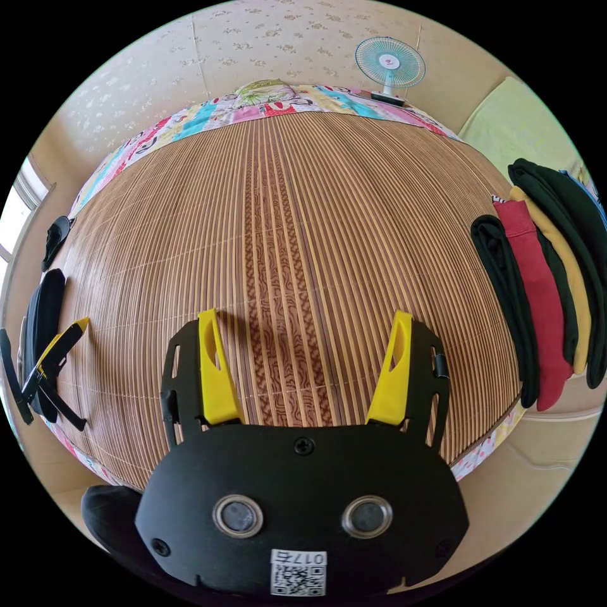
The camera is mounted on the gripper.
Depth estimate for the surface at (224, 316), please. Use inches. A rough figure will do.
7 in
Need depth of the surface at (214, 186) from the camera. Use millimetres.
240 mm
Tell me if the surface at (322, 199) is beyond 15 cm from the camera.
yes
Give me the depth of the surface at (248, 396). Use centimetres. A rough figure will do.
16 cm
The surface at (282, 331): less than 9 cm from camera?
no
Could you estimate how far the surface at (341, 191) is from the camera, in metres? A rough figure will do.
0.23 m
